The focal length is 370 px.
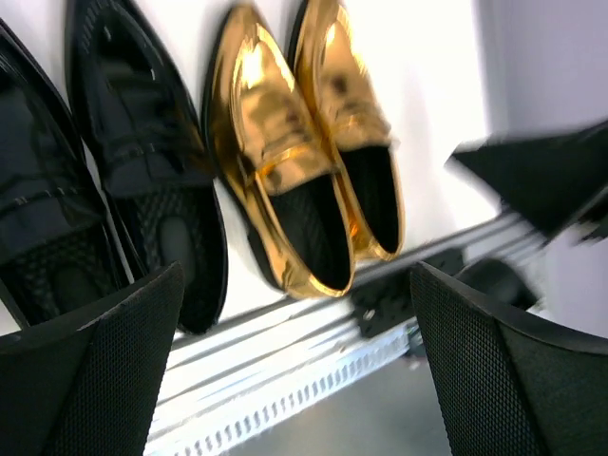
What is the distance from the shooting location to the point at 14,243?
0.750 ft

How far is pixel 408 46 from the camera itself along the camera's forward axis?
476 millimetres

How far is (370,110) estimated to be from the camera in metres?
0.360

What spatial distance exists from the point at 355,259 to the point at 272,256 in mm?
80

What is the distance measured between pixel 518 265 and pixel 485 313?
23.59 inches

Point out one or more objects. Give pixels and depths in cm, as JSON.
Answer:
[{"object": "gold loafers", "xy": [304, 171], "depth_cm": 32.5}]

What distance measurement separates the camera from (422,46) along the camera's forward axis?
0.487 meters

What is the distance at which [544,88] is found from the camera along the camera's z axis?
573mm

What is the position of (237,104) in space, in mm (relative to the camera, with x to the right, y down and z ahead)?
(-60, -113, 335)

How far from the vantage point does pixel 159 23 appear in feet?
1.111

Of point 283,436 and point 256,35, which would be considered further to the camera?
point 283,436

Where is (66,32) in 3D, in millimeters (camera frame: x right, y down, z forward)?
(-187, -155, 289)

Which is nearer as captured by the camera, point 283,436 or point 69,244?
point 69,244

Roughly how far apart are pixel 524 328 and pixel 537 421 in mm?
19

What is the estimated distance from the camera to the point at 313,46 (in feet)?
1.196

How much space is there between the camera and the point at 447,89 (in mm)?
513

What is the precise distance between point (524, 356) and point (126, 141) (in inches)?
10.64

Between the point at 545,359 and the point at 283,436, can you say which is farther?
the point at 283,436
